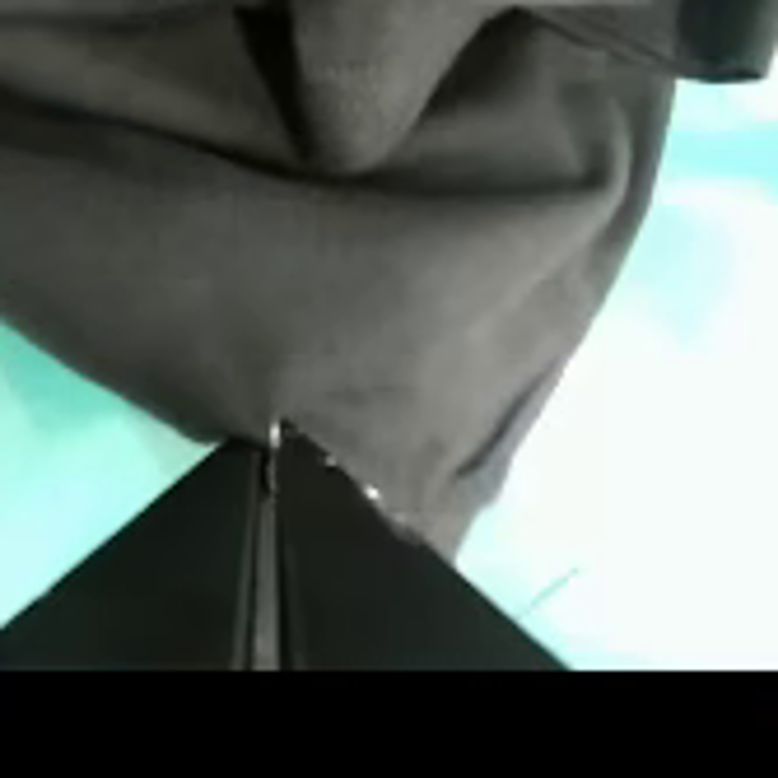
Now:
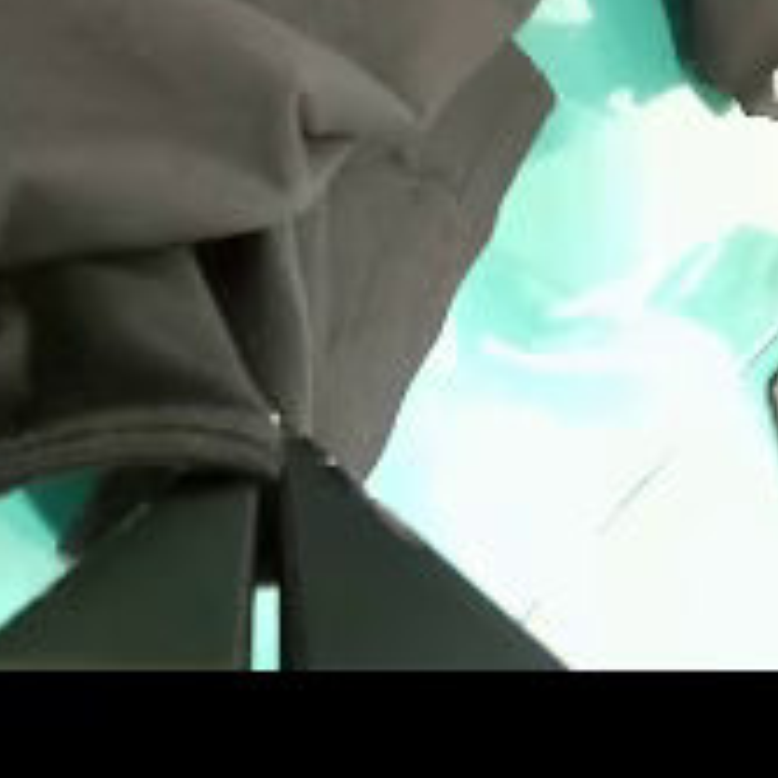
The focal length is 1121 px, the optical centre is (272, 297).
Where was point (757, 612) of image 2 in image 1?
out of view
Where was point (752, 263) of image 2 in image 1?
out of view
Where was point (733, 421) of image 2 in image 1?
out of view
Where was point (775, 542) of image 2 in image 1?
out of view
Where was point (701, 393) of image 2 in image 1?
out of view
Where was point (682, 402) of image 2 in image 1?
out of view
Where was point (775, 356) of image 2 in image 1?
out of view
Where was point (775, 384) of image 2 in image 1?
out of view
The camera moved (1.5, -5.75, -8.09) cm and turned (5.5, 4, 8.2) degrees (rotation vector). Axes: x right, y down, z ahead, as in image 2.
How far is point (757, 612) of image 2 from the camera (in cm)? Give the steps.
In image 1: out of view, so can't triangulate
Depth ~ 58.2 cm
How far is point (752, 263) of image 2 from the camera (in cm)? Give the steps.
In image 1: out of view, so can't triangulate
Depth ~ 56.9 cm
